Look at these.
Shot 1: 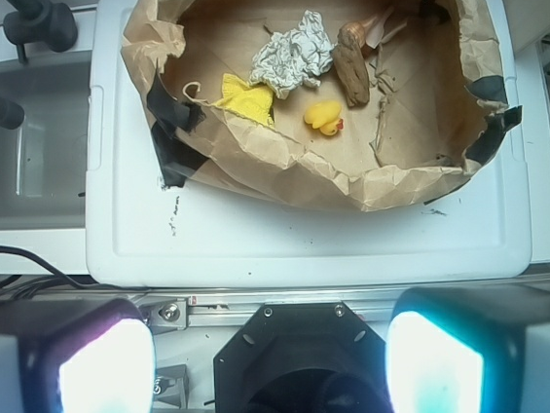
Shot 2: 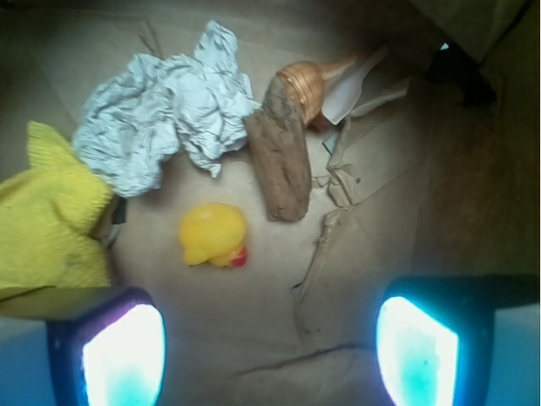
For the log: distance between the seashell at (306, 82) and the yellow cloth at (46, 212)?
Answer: 4.5 inches
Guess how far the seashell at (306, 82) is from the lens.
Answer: 4.5 inches
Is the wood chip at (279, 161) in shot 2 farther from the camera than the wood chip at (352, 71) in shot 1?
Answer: no
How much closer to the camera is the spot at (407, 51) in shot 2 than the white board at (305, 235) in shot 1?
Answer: 6.0 inches
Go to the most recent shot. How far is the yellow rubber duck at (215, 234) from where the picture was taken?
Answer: 4.8 inches
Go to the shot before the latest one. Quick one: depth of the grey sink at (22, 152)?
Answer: 12.2 inches
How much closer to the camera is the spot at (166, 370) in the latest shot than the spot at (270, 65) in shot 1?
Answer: 5.3 inches
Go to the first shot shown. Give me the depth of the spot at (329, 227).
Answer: 11.4 inches
